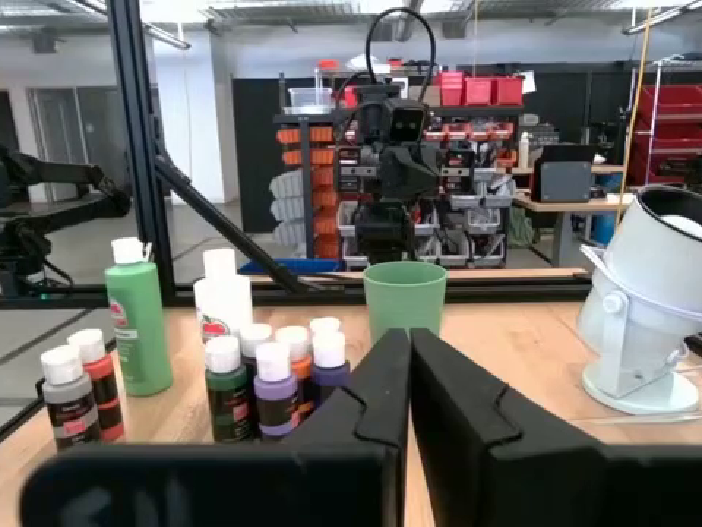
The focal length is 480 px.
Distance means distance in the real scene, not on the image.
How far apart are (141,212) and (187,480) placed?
2.478ft

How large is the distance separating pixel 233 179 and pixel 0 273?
431.9cm

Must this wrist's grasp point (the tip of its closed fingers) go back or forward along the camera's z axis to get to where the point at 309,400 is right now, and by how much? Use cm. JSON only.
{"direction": "forward", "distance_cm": 29.4}

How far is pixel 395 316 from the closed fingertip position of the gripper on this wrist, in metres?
0.36

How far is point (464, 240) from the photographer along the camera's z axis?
2.32 m

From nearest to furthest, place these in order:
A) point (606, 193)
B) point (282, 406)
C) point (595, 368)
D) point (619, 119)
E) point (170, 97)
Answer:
point (282, 406)
point (595, 368)
point (606, 193)
point (619, 119)
point (170, 97)

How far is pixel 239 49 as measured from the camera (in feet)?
15.41

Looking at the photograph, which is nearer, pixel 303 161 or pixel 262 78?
pixel 303 161

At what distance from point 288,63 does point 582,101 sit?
2.83m

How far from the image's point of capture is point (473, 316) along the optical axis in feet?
2.24

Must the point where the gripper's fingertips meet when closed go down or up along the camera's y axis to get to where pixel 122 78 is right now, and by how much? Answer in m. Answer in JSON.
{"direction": "up", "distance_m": 0.281}

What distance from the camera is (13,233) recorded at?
2.462 ft

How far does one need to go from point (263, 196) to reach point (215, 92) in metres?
1.23

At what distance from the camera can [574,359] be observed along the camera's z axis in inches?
21.47

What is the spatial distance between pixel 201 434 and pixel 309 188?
2.34m

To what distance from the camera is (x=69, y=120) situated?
15.519 feet

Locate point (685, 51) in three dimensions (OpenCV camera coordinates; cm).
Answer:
(313.4, -198.2, 438.4)

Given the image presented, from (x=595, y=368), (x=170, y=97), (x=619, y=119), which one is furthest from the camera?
(x=170, y=97)

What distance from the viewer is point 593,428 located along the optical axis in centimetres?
41.9

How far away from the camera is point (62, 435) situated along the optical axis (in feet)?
1.25

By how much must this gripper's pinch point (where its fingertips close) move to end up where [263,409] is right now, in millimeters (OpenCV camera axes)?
(-80, 94, 262)

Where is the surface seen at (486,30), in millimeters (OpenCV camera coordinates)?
(1283, -2209, 4481)

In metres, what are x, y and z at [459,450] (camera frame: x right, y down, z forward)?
(0.016, 0.027, 0.068)

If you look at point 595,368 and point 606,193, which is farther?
point 606,193

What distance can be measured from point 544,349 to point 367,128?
354 mm

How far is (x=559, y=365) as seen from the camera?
0.54 m

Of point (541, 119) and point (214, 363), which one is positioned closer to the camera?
point (214, 363)
